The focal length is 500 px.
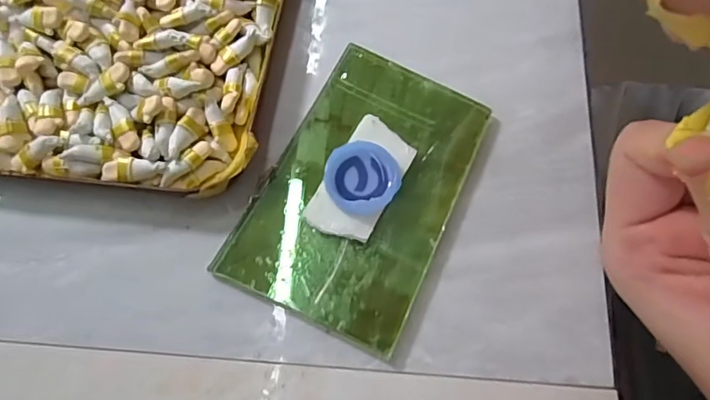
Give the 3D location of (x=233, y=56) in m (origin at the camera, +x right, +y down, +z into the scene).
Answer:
(-0.046, -0.055, 0.190)

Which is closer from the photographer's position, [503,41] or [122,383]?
[122,383]

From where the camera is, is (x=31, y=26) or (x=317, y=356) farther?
(x=31, y=26)

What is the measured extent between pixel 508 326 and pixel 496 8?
13.3 cm

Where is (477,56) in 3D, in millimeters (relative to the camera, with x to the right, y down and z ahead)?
(51, -60, 208)

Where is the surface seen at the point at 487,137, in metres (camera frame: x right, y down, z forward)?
(0.051, -0.024, 0.193)

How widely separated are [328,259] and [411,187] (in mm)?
40

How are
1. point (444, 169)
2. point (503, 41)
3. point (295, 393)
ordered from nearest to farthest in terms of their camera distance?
point (295, 393), point (444, 169), point (503, 41)

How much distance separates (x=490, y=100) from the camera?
0.200 meters

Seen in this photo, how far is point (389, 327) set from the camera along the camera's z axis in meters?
0.168

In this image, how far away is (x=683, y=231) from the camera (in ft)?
0.465

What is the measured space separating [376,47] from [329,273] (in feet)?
0.324

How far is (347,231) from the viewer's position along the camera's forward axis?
0.573 feet

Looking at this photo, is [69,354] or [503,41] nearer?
[69,354]

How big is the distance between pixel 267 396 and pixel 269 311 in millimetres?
27

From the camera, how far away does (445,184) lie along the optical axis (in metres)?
0.183

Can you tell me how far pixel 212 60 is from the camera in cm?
19.1

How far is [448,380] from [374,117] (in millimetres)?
97

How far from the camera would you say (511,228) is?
0.596ft

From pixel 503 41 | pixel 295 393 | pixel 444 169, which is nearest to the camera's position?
pixel 295 393

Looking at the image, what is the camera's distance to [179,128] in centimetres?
17.9

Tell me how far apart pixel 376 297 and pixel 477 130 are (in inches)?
2.97

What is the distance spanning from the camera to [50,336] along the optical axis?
0.560 ft
